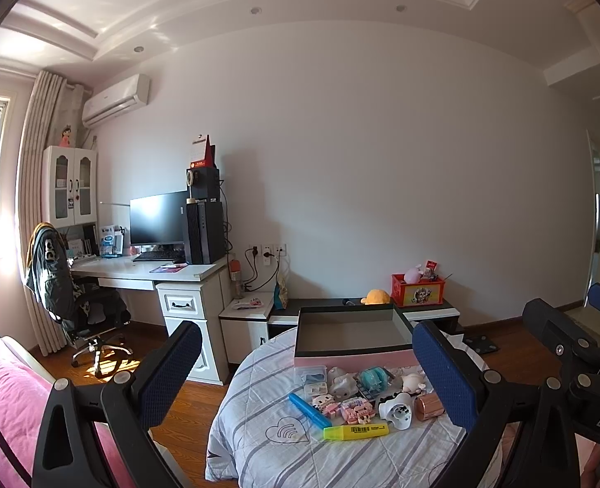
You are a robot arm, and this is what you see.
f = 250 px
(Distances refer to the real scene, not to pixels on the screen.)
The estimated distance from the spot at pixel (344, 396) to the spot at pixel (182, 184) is 179 centimetres.
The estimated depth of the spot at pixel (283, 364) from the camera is 52 centimetres.
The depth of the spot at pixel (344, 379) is 40 centimetres.
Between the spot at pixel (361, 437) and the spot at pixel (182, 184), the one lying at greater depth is the spot at pixel (182, 184).
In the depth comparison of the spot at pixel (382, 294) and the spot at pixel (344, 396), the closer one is the spot at pixel (344, 396).
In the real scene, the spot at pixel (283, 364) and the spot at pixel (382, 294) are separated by 105 centimetres, point to point.
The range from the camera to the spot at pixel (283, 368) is 51 centimetres.
